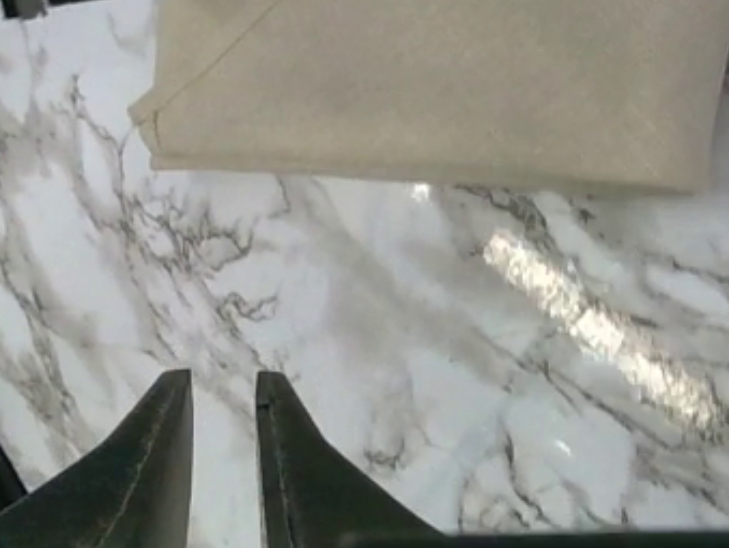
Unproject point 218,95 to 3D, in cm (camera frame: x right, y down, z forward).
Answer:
(-5.6, -6.8, 31.9)

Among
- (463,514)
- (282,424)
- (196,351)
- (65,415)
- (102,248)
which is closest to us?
(282,424)

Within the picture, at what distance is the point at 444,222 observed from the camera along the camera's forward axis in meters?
0.283

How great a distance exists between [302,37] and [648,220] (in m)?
0.136

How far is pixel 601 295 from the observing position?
253 mm

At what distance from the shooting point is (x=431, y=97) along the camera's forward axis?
27.5cm

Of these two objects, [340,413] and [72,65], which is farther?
[72,65]

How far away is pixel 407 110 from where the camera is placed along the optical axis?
11.08 inches

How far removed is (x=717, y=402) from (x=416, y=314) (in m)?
0.097

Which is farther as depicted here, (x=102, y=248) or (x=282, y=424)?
(x=102, y=248)

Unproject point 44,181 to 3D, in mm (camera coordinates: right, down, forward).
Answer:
(-170, -49, 431)

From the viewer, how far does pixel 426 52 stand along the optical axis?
276 mm

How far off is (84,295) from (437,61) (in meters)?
0.229

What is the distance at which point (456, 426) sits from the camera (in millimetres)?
285

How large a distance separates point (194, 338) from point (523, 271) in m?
0.158

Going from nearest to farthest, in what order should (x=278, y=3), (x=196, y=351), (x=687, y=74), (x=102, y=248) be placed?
(x=687, y=74)
(x=278, y=3)
(x=196, y=351)
(x=102, y=248)

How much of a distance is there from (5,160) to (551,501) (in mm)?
346

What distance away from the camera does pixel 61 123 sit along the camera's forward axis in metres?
0.418

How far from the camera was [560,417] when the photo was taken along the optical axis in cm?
26.3

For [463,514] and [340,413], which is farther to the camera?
[340,413]

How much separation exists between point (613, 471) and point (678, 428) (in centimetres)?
2.4

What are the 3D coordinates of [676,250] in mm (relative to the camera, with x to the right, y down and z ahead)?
(83, -6, 239)

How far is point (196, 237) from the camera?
0.359m
